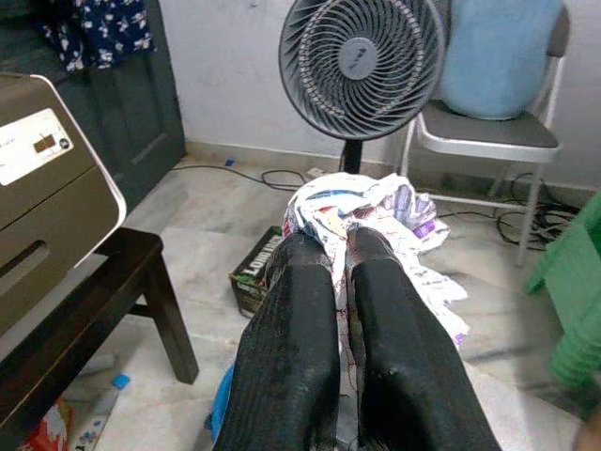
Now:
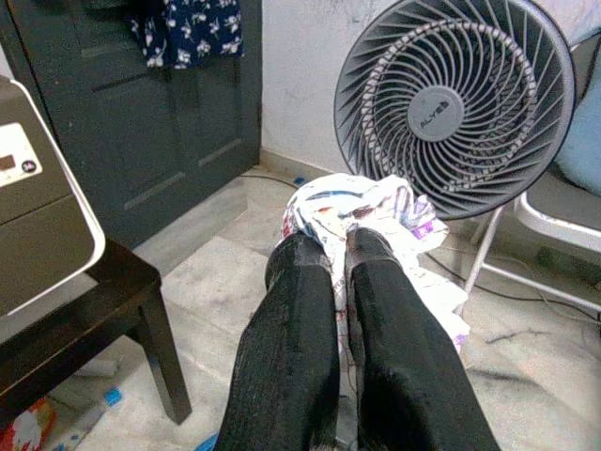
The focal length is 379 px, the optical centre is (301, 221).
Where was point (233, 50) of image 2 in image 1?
[145, 45]
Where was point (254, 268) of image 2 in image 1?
[212, 245]
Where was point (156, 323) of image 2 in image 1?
[163, 284]
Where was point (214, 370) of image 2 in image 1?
[207, 335]
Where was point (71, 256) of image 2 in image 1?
[103, 219]
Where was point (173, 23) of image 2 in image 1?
[89, 25]
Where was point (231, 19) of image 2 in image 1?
[138, 16]
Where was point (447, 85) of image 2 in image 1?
[362, 36]
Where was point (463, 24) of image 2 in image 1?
out of view
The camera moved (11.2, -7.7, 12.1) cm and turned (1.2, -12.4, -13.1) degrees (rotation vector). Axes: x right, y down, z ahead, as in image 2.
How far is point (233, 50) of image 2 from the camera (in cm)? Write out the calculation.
Same point in image 1: (145, 45)
Lens distortion: small
With the camera's turn undone = (145, 45) rotated by (-1.2, 12.4, 13.1) degrees = (274, 43)
Shift in x = 274 - 233 = 41 px
Pixels from centre = 274 - 301 = -27 px
Depth = (focal length * move right - pixels from centre * move ahead) / shift = (379 * 11.2 - (-27) * 12.1) / 41 = (4244.8 - (-326.7)) / 41 = 4571.5 / 41 = 111.5 cm
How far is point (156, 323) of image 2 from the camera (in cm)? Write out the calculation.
Same point in image 1: (163, 284)
Lens distortion: small
With the camera's turn undone = (163, 284) rotated by (-1.2, 12.4, 13.1) degrees = (239, 266)
Shift in x = 239 - 156 = 83 px
Pixels from centre = 239 - 301 = -62 px
Depth = (focal length * move right - pixels from centre * move ahead) / shift = (379 * 11.2 - (-62) * 12.1) / 83 = (4244.8 - (-750.2)) / 83 = 4995 / 83 = 60.2 cm
